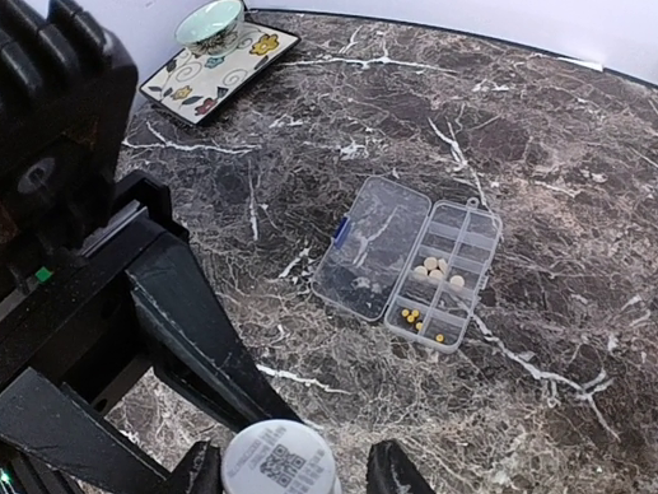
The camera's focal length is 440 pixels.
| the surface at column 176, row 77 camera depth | 64.0 centimeters |
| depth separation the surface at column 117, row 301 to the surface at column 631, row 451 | 14.0 centimeters |
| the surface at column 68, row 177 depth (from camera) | 5.8 centimeters |
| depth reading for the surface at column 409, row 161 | 44.2 centimeters |
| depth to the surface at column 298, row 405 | 34.4 centimeters |
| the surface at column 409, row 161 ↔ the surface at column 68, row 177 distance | 41.0 centimeters |
